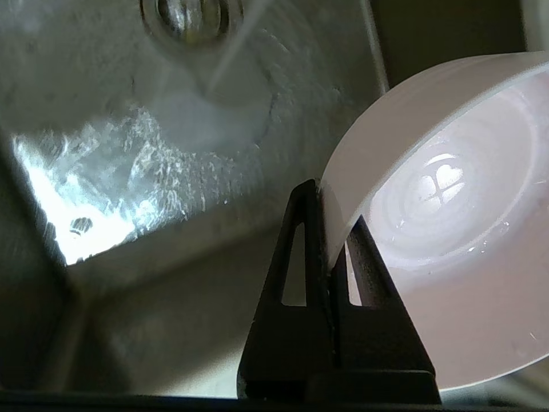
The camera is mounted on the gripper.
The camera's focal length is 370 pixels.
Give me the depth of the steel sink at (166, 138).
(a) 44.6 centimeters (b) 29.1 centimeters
a
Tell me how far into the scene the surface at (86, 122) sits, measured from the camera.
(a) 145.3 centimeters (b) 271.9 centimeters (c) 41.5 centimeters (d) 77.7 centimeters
c
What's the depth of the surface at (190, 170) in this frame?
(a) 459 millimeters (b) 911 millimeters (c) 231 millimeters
a
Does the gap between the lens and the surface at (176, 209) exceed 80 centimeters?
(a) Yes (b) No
b
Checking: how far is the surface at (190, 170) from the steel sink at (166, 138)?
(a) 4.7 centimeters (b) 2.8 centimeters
a
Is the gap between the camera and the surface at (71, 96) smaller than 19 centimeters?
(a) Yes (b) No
b
